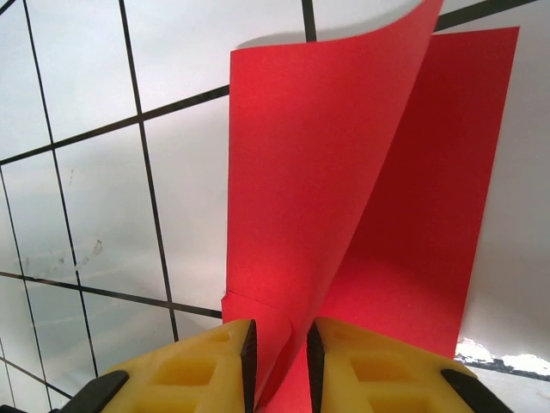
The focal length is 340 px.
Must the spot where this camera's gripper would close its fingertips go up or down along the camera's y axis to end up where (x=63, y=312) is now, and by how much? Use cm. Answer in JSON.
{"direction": "down", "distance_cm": 4.6}

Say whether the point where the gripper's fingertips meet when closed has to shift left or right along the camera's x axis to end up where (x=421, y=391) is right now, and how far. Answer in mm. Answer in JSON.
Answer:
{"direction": "right", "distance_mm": 23}

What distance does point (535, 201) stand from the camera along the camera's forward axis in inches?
3.51

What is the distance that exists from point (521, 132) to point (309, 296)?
85mm

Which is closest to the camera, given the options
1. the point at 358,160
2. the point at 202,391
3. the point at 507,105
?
the point at 202,391

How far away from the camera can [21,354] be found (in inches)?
13.07

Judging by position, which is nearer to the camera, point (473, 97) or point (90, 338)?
point (473, 97)

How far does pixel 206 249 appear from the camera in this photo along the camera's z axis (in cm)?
16.2

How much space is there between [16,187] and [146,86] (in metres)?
0.186

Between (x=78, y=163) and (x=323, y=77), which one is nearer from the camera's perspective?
(x=323, y=77)

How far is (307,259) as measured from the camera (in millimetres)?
128

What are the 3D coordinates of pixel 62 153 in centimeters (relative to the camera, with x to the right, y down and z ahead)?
(-14.1, -3.8, 22.4)

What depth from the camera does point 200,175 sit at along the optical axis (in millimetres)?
156

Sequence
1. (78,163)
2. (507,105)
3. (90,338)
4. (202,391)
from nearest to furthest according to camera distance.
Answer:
(202,391) < (507,105) < (78,163) < (90,338)

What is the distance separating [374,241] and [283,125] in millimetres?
52

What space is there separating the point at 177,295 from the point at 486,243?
5.69 inches

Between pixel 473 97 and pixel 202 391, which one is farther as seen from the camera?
pixel 473 97

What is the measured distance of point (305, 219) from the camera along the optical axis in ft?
0.413

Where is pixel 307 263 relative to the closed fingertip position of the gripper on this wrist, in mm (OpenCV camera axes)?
(10, -14, 35)

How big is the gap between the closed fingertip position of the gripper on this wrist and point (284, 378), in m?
0.061

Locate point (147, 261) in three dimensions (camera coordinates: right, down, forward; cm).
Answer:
(-7.1, 2.9, 19.0)

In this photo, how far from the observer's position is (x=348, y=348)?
0.071 meters

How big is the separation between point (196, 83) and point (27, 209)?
210mm

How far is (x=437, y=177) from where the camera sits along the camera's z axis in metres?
0.098

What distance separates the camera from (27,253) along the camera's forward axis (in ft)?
0.931

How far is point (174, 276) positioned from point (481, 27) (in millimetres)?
162

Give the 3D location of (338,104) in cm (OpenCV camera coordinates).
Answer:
(2.1, -3.5, 11.1)
